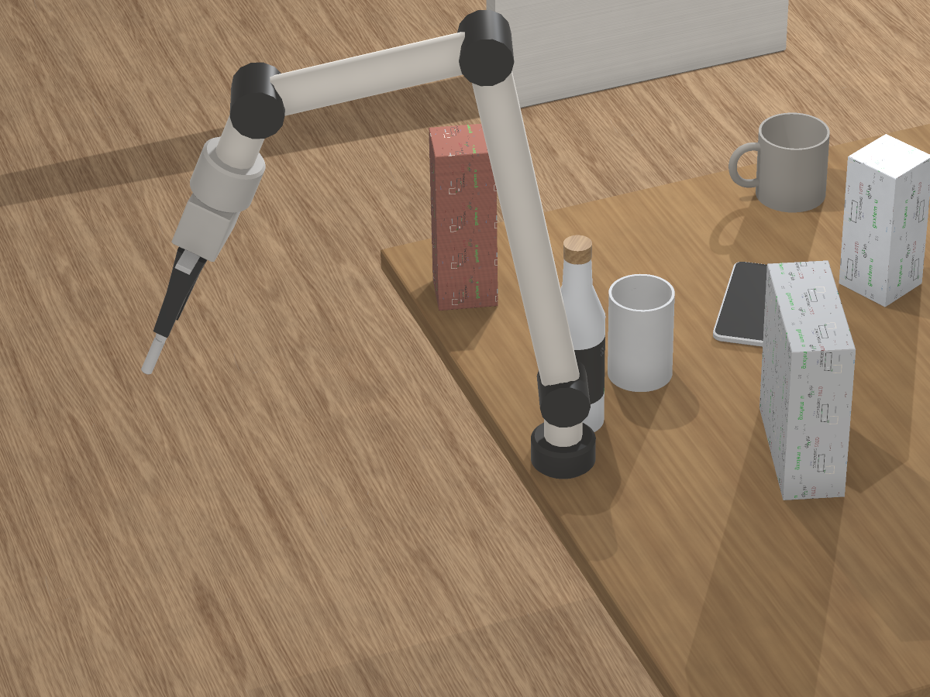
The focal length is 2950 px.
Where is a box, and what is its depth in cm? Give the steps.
Position in the image: (885, 220)
Edges: (879, 303), (891, 137)
Size in pixels = √((891 − 879)² + (303 − 137)²) = 166 px
Real size ≈ 19.2 cm
Distance = focal length × real size ÷ size in pixels = 2950 × 19.2 ÷ 166 = 341.2 cm
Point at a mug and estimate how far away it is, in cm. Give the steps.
Position in the image: (640, 332)
Edges: (640, 391), (642, 274)
Size in pixels = √((642 − 640)² + (391 − 274)²) = 117 px
Real size ≈ 12.9 cm
Distance = focal length × real size ÷ size in pixels = 2950 × 12.9 ÷ 117 = 325.3 cm
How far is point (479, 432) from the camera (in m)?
4.26
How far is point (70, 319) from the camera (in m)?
4.50
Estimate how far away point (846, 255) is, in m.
3.38
